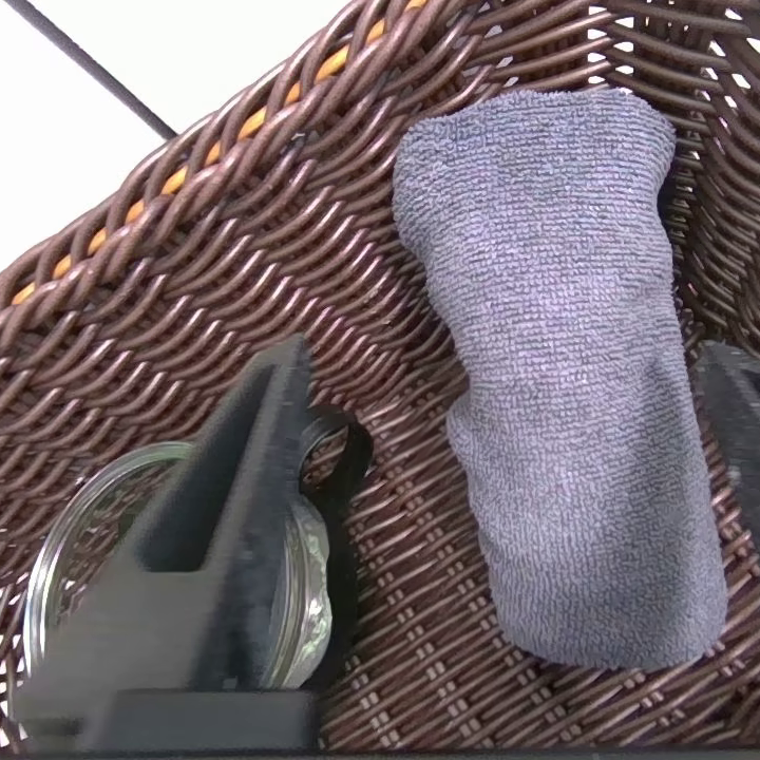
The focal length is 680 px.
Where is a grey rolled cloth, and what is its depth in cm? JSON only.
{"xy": [566, 392], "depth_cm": 13.8}
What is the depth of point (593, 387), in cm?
13.8
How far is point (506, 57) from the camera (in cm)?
15.0
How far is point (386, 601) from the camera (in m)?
0.20
